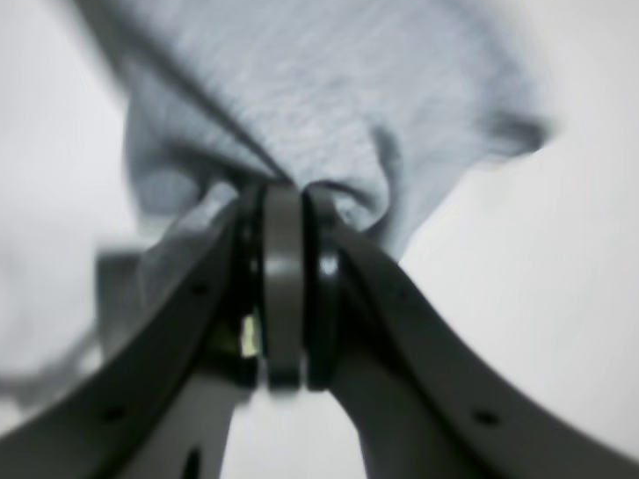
Given the surface at [53, 42] and the surface at [467, 325], return the one closer to the camera. -> The surface at [53, 42]
Distance of the surface at [153, 355] from the lens? -> Roughly 69 mm
Depth check: is the surface at [377, 386] in front of the surface at [69, 65] from the camera's point of view? -> Yes
Estimate how far from the lens the surface at [114, 201] is. -> Roughly 238 mm
Estimate the distance between the camera and the surface at [32, 77]. -> Roughly 214 mm
The surface at [467, 325] and the surface at [32, 77]: distance? -> Roughly 281 mm
